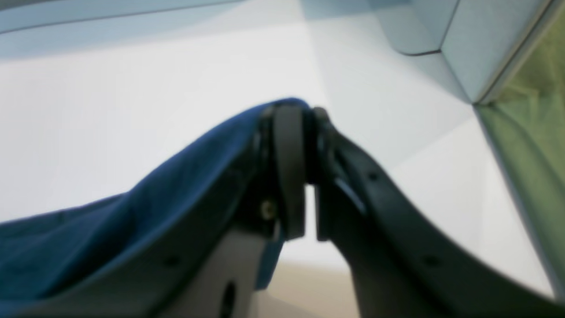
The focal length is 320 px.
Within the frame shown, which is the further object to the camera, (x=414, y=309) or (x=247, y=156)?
(x=247, y=156)

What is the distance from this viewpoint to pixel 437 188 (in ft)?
1.05

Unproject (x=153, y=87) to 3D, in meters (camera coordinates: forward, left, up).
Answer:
(0.422, 0.166, 0.093)

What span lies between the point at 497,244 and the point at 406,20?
0.32 meters

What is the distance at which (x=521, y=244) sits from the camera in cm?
28.5

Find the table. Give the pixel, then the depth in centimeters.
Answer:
[108, 88], 42.5 centimeters

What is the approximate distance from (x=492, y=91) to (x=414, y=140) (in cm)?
10.2

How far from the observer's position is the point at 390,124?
365 millimetres

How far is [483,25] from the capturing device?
30.7 centimetres

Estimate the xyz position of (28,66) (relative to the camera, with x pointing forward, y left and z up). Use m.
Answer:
(0.454, 0.347, 0.127)

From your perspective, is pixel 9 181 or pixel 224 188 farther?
pixel 9 181

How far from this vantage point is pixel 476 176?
0.32 m

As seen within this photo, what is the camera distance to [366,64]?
1.357 feet

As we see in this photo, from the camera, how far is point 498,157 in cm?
33.1

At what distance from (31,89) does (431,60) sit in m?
0.53

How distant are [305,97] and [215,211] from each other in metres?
0.34

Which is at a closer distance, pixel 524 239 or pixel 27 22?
pixel 524 239

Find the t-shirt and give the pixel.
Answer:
(79, 239)

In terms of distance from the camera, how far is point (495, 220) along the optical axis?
29.8cm

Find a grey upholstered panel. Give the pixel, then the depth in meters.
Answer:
(484, 1), 0.297 meters
